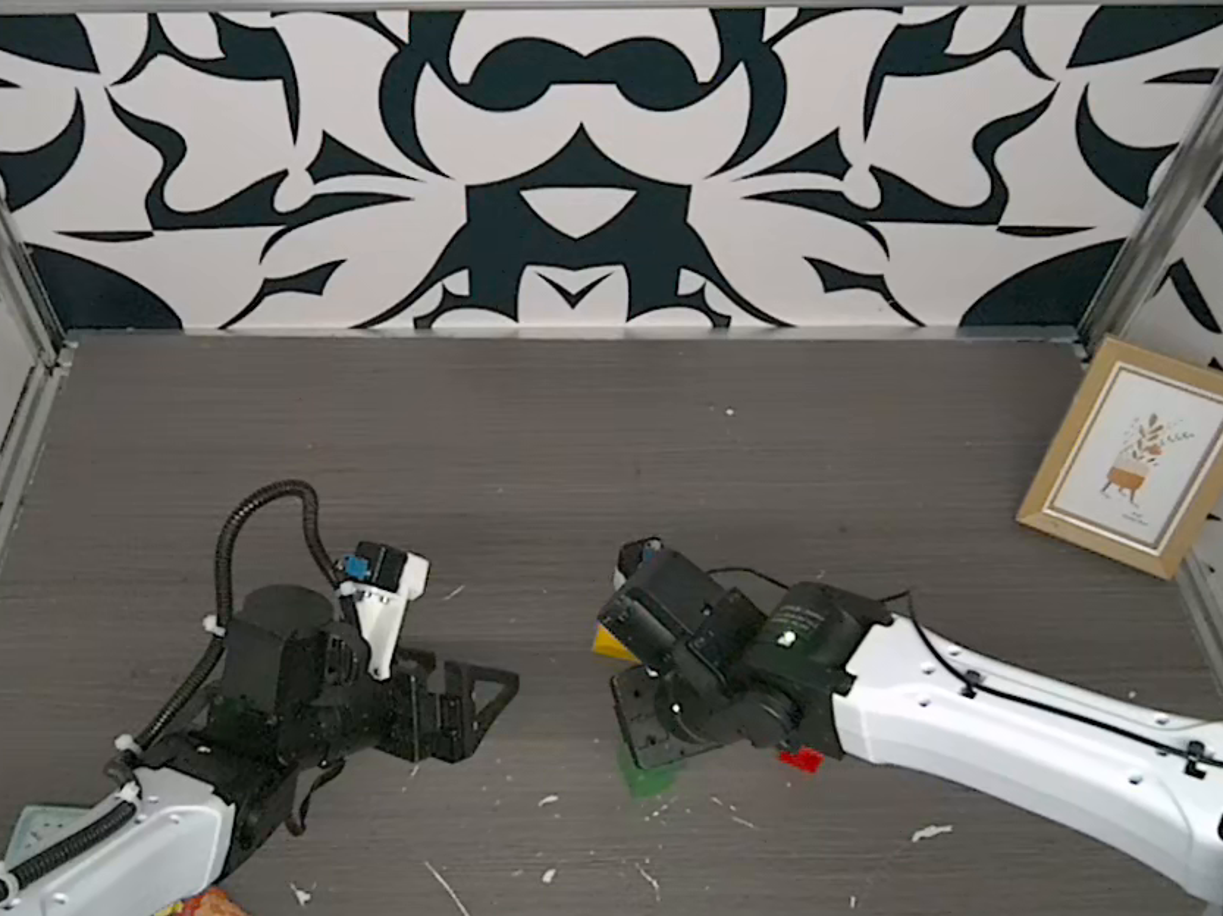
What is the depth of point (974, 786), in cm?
53.5
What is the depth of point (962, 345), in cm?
124.8
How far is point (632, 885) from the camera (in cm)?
86.8
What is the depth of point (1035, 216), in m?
1.15
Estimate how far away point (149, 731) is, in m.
0.68
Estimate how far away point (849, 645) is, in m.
0.57
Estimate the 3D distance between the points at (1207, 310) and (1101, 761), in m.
0.79
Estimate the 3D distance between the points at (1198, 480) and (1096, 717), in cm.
61.5
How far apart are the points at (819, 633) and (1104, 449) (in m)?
0.58
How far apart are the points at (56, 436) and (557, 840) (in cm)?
69.5
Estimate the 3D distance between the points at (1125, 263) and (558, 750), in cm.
79.8
